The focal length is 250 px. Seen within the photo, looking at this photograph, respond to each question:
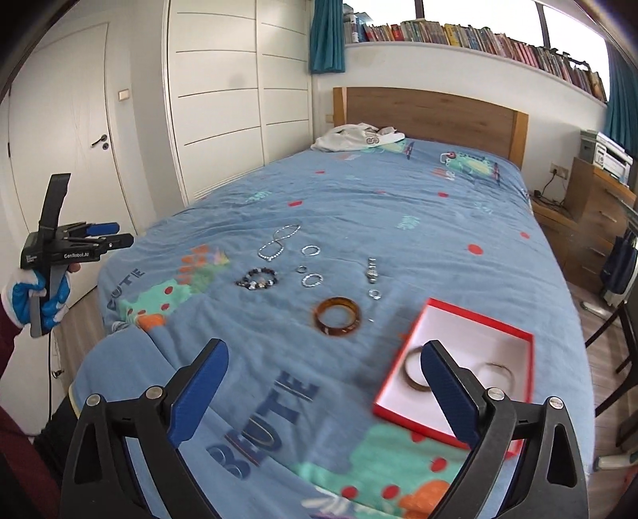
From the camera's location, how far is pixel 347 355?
0.339 meters

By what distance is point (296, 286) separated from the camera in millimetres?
461

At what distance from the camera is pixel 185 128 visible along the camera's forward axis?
1040mm

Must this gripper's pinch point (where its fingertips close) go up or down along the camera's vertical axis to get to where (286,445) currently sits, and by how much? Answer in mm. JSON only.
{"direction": "down", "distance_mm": 177}

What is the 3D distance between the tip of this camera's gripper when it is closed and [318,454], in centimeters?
20.9

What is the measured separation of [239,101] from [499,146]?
1823mm

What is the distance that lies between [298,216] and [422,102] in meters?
1.544

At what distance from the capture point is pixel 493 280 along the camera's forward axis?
1.455ft

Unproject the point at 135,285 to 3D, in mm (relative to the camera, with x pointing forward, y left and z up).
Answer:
(496, 488, -34)

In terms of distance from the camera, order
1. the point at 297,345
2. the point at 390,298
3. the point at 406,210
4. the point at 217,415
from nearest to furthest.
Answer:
1. the point at 217,415
2. the point at 297,345
3. the point at 390,298
4. the point at 406,210

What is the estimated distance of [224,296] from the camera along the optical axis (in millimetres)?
454

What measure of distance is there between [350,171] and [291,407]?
1.013 meters

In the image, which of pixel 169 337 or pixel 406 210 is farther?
pixel 406 210

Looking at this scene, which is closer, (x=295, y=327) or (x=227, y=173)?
(x=295, y=327)

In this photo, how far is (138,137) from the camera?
1169mm

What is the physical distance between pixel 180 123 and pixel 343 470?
1.539 meters

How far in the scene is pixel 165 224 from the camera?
30.64 inches

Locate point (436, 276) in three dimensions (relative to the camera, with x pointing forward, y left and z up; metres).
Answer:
(0.467, -0.227, -0.009)

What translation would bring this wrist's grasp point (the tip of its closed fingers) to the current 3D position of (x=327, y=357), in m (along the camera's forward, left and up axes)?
(0.210, -0.003, -0.087)

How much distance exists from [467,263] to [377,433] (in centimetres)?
42.2

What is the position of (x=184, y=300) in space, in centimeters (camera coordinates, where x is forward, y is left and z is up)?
(44.9, 29.0, -5.8)

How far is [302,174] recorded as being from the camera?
1.044m

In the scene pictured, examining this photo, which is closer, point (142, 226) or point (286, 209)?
point (286, 209)

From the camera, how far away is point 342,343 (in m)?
0.356

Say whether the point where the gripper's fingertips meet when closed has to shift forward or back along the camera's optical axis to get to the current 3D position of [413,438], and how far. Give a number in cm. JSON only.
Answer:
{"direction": "forward", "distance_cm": 10.1}

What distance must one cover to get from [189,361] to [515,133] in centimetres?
207.3

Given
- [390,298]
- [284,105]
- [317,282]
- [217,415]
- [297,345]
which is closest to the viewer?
[217,415]
